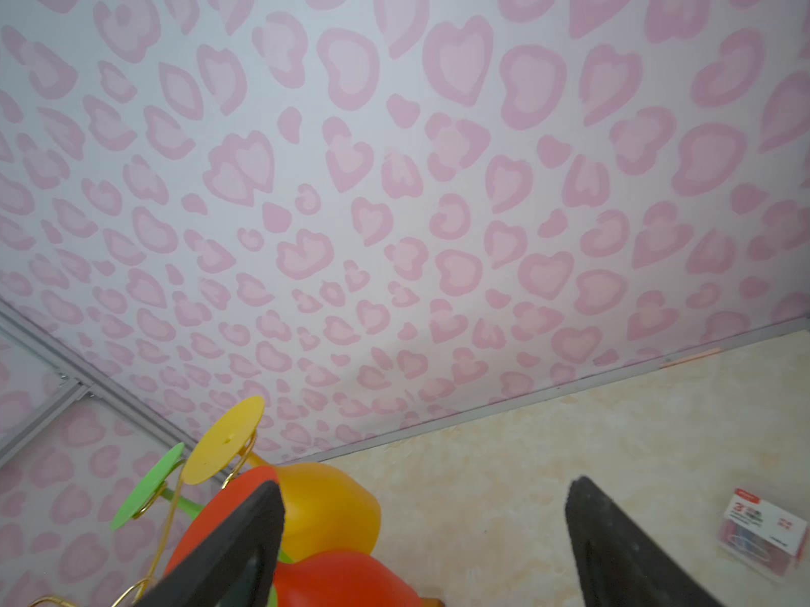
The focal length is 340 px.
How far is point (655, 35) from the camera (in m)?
0.318
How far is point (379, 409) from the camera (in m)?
0.678
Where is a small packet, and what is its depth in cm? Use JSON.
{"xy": [763, 534], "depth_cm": 30.2}
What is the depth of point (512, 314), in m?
0.512
